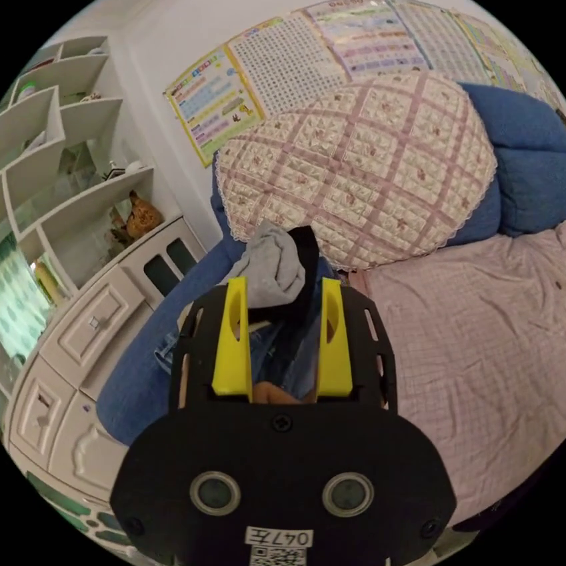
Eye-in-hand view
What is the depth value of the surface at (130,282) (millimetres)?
928

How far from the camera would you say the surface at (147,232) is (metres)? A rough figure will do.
1.28

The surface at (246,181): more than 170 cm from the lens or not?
no

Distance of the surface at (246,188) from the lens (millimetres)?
842

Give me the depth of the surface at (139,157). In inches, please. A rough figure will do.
47

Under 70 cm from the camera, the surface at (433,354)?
yes

